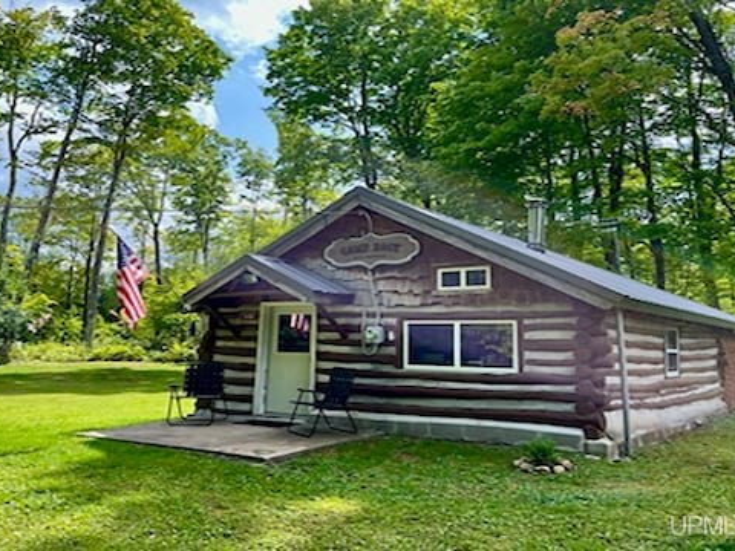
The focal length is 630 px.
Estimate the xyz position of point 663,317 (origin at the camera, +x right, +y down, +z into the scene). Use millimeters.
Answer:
(4621, 660, 10205)

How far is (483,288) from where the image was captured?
30.0 ft

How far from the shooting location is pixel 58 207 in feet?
101

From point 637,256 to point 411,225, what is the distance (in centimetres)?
2030

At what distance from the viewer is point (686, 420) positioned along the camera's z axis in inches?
447

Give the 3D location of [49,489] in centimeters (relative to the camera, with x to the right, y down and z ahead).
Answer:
(-306, 206, 583)

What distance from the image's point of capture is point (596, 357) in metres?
8.20

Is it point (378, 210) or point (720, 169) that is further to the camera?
point (720, 169)

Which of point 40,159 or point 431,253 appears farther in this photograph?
point 40,159

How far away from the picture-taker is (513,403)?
28.7ft

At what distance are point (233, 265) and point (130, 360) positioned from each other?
1851 centimetres

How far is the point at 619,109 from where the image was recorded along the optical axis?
18872 millimetres

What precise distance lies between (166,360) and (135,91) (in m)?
11.6

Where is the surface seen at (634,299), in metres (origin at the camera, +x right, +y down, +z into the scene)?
(3.34, 0.30, 8.15)

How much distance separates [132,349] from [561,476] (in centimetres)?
2307

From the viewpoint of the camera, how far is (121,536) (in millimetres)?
4614

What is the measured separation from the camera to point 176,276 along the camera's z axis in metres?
30.4

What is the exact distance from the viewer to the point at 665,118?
2111 cm

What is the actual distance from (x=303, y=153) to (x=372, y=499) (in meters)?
22.9

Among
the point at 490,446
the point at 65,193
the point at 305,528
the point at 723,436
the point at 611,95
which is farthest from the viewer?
the point at 65,193

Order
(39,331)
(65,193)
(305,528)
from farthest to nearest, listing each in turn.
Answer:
(65,193)
(39,331)
(305,528)

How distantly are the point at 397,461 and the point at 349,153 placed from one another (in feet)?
68.2

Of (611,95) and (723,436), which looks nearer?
(723,436)
